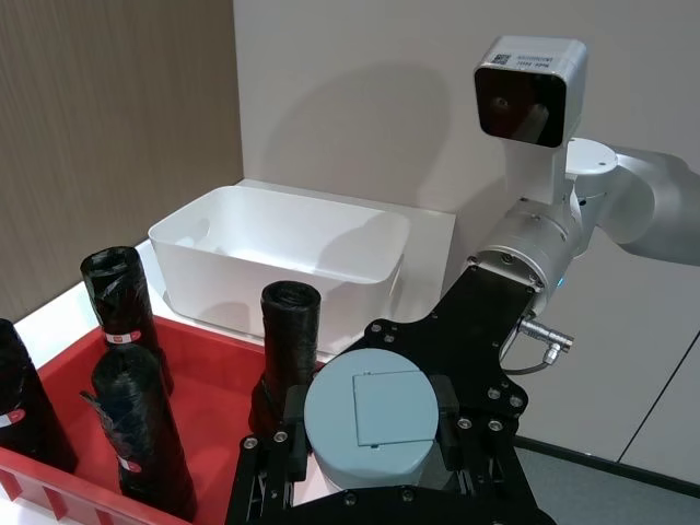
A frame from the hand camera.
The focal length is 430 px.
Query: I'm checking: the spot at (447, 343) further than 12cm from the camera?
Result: yes
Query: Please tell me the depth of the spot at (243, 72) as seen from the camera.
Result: 89.5cm
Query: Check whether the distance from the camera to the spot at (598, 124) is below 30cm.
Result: no
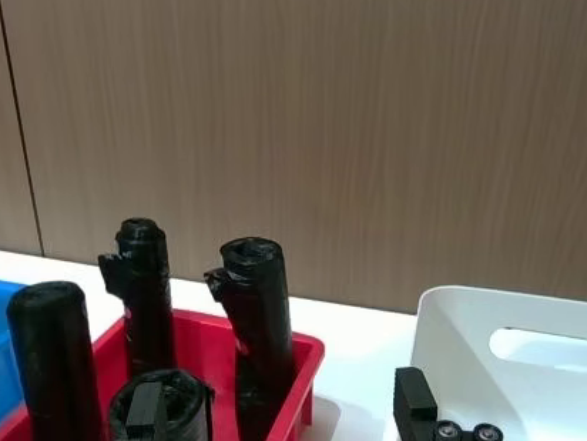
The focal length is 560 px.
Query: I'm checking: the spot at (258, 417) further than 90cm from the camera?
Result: no
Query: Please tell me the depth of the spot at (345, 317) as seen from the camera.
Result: 62.2cm
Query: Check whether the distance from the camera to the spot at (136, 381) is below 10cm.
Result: no
